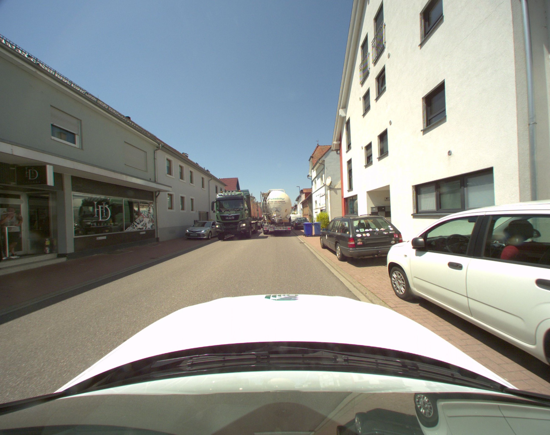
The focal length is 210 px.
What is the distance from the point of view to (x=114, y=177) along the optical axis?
9352 millimetres

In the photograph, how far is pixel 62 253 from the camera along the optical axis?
808 centimetres

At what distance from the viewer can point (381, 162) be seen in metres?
10.1

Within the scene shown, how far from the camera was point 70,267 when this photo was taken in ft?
23.7

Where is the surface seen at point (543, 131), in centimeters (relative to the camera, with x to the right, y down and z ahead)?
(556, -176, 432)

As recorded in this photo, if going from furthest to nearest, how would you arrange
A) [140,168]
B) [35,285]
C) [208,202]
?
[208,202] > [140,168] > [35,285]

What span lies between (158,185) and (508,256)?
1447 cm

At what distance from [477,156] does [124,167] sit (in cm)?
1487

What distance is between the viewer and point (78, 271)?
6541mm

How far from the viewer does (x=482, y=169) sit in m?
5.15

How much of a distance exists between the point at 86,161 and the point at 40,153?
2.91 metres

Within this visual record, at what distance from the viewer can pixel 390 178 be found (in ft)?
30.6

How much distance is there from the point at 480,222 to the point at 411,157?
21.4ft

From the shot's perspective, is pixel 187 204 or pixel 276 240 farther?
pixel 187 204

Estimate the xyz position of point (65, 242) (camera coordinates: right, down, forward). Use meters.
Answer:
(-8.40, 1.02, 8.10)

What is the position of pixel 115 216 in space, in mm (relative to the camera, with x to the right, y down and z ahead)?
(-11096, 50, 13998)

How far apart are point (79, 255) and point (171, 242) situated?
18.5 feet

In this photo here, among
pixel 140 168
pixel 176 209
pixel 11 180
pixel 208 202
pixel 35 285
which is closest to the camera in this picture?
pixel 35 285

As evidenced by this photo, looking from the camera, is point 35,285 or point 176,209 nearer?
point 35,285

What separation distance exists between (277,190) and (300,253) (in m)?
9.14

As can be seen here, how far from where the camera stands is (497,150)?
15.4 feet

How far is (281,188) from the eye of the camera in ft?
56.1
